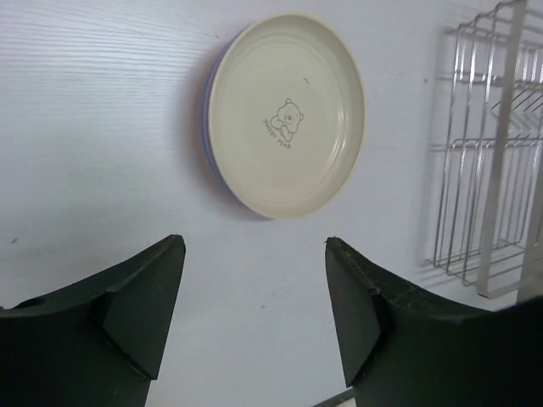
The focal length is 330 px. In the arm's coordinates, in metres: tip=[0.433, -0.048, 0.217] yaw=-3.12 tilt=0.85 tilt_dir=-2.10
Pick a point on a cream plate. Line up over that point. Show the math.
Cream plate: at (286, 115)
Where the gripper would land: (154, 190)
Offset right in the picture ≈ 0.132 m
Offset up in the picture ≈ 0.072 m
Picture right, in the arm's axes = (cos(yaw), sin(yaw)) = (cos(-3.12), sin(-3.12)) = (-1.000, -0.022)
Picture up, in the arm's axes = (-sin(yaw), cos(yaw)) = (0.022, -1.000)
Move = offset right × picture right + offset up × picture up = 0.132 × (-1.000, -0.022) + 0.072 × (0.022, -1.000) = (-0.130, -0.075) m
Goal = tip + move = (0.433, -0.048) + (-0.130, -0.075) = (0.303, -0.123) m
Length of the move = √((-0.130)² + (-0.075)²) = 0.150 m
Lined up before the move (within 0.02 m)? 0.150 ≥ 0.02, so no
